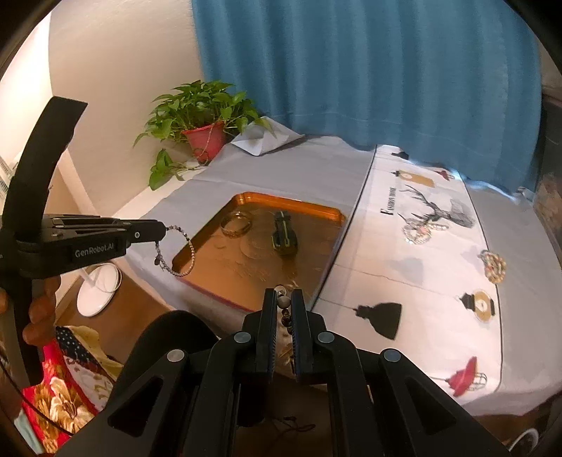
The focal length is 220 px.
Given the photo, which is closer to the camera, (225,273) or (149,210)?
(225,273)

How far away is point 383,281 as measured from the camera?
0.962ft

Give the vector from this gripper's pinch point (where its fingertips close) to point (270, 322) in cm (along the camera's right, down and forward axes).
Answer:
(-0.6, -0.1, -4.3)

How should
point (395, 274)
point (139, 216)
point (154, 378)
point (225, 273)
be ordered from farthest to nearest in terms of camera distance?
point (139, 216) > point (225, 273) > point (395, 274) > point (154, 378)

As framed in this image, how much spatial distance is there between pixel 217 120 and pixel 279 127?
20.5cm

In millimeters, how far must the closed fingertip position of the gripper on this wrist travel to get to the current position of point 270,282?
192

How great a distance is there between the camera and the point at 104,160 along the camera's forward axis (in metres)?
0.474

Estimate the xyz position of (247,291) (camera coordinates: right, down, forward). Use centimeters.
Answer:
(-5.0, 7.9, 30.8)

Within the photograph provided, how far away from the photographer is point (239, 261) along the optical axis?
35.4 cm

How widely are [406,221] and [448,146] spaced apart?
36.9cm

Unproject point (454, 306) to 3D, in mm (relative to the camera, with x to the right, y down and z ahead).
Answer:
(258, 103, 234)

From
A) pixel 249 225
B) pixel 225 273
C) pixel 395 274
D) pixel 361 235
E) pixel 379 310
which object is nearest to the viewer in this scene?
pixel 379 310

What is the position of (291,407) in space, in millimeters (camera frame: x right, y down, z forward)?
(30, 546, 541)

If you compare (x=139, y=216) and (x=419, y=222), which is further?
(x=139, y=216)

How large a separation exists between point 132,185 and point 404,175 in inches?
33.97

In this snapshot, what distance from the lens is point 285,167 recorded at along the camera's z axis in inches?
23.90

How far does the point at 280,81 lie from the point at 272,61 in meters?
0.086

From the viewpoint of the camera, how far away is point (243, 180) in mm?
571

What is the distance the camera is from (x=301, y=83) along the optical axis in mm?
578

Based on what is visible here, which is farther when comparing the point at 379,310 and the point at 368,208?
the point at 368,208

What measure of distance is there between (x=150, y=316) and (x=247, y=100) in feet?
3.338

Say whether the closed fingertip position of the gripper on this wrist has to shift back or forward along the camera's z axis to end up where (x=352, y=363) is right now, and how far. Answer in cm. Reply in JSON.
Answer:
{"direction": "back", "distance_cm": 7.0}

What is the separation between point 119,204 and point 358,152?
82.4cm

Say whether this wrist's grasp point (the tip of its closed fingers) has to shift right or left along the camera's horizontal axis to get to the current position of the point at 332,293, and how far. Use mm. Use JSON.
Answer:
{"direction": "right", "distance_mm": 70}

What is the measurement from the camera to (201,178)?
62.3 cm

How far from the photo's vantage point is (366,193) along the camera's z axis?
1.540 ft

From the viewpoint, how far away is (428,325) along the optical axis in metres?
0.226
